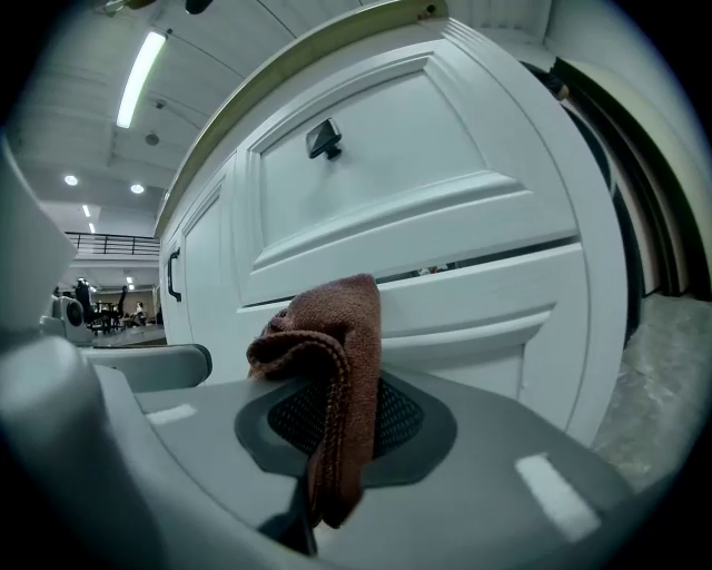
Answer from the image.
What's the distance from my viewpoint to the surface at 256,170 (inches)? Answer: 6.2 inches
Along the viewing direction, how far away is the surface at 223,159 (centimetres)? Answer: 20.0 centimetres
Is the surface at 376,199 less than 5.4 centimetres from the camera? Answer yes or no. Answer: No
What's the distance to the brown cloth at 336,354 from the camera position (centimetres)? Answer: 7.7 centimetres
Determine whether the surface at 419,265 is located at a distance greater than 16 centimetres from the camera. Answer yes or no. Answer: No
